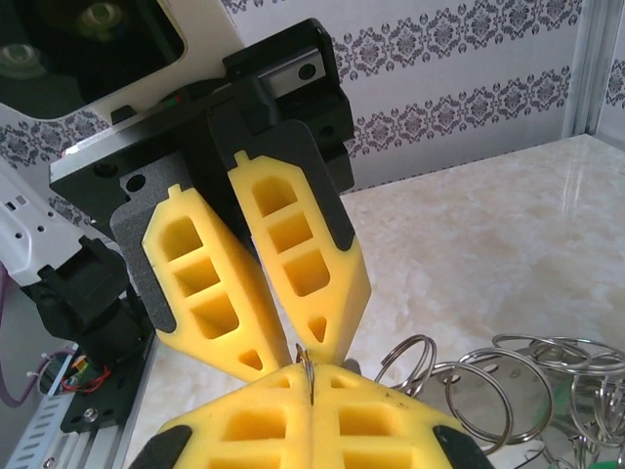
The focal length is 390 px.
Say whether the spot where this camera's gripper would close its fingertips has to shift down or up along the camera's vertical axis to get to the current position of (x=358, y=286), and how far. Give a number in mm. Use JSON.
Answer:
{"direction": "up", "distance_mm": 22}

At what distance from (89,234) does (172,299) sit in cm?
71.4

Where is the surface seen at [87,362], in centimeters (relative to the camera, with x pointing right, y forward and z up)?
(-27.0, 45.6, -14.9)

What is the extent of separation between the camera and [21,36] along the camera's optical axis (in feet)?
0.261

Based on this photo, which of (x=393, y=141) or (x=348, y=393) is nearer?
(x=348, y=393)

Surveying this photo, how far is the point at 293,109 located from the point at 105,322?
1.239 ft

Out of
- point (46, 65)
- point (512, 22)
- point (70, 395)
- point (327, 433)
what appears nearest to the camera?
point (327, 433)

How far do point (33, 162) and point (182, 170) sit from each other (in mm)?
658

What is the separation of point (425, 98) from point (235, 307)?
2.117ft

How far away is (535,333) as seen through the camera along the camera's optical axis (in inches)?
14.35

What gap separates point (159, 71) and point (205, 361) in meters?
0.087

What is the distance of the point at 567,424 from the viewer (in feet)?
0.945

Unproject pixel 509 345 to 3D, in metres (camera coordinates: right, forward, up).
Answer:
(0.186, 0.362, -0.101)

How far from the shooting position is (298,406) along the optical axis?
0.070m

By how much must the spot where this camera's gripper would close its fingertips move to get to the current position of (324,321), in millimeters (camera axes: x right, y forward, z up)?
(3, 8, 13)

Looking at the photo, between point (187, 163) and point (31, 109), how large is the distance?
0.041 metres

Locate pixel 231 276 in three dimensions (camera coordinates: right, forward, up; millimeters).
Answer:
(-22, 103, -10)

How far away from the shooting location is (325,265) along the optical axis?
0.340 feet

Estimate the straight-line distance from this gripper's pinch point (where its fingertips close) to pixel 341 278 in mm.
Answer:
27

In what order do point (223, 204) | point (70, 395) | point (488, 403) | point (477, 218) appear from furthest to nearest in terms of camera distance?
point (477, 218)
point (70, 395)
point (488, 403)
point (223, 204)

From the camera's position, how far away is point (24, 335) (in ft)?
1.776

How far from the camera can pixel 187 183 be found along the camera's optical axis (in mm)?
109

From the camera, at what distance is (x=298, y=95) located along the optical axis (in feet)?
0.445

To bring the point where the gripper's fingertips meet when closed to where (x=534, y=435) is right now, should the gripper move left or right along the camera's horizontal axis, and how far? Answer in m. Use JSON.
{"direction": "right", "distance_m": 0.165}

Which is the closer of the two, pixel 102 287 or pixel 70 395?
pixel 102 287

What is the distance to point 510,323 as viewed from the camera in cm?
37.9

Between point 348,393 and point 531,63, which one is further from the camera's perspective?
point 531,63
